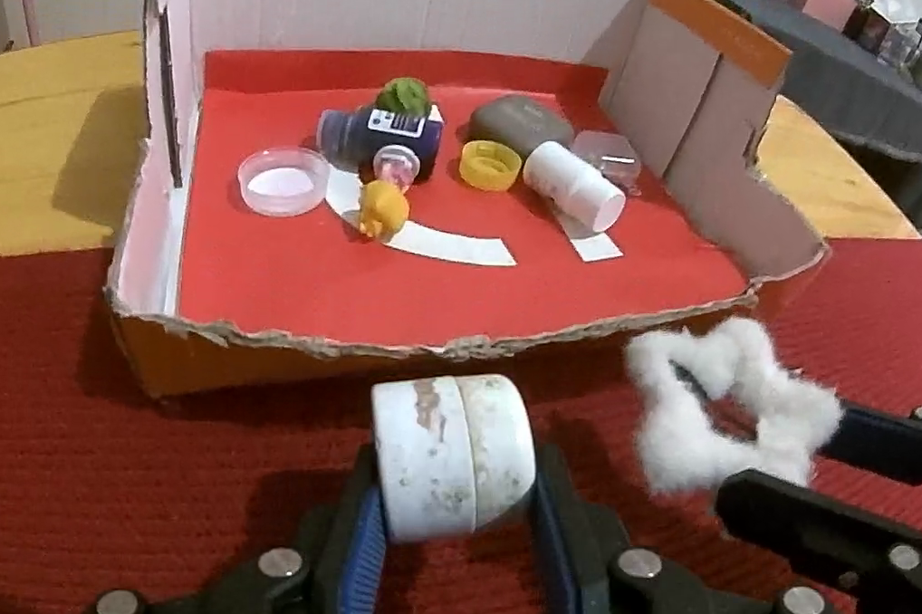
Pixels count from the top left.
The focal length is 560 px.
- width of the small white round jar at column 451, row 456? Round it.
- 3 centimeters.
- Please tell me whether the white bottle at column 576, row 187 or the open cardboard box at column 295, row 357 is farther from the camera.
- The white bottle.
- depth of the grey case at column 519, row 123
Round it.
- 28 centimeters.
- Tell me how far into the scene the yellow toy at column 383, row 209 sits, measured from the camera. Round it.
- 22 centimeters.
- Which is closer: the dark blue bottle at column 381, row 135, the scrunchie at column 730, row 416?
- The scrunchie.
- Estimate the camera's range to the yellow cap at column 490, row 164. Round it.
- 28 centimeters.
